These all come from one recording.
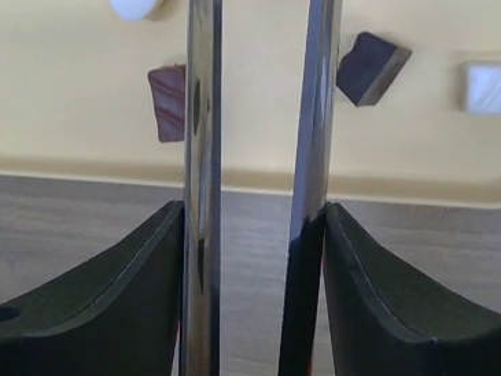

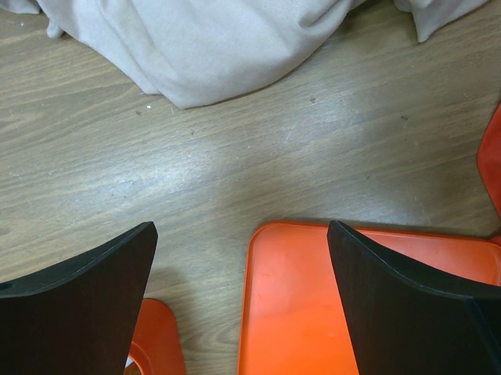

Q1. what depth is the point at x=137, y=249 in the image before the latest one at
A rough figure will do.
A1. It's 11 centimeters away.

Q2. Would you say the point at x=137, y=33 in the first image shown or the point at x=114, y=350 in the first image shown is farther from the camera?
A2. Looks like the point at x=137, y=33 in the first image shown.

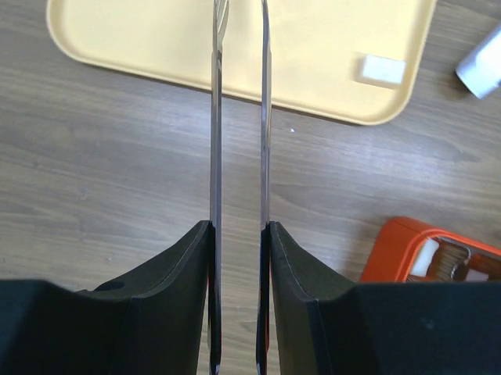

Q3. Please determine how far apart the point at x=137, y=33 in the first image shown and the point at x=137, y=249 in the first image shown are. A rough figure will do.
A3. Estimated: 17 centimeters.

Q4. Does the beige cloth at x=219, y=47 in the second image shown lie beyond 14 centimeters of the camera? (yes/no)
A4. Yes

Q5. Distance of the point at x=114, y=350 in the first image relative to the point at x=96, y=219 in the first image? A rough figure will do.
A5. It's about 22 centimeters.

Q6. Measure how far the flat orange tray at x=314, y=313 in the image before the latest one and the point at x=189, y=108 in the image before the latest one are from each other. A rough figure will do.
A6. Around 18 centimeters, point to point.

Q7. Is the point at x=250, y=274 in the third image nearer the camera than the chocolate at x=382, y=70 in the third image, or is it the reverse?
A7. That would be the chocolate at x=382, y=70 in the third image.

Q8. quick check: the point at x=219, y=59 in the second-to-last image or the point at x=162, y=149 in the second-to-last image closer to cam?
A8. The point at x=219, y=59 in the second-to-last image is nearer.

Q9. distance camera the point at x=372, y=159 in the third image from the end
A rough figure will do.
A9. That's 23 centimeters.

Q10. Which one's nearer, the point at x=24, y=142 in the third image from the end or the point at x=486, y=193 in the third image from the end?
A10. The point at x=486, y=193 in the third image from the end.

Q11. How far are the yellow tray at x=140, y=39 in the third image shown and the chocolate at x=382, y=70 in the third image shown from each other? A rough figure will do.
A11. Close to 20 centimeters.

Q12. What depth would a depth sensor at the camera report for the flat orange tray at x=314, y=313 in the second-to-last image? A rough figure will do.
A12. Depth: 24 centimeters.

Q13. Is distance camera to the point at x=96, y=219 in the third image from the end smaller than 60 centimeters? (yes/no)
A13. Yes

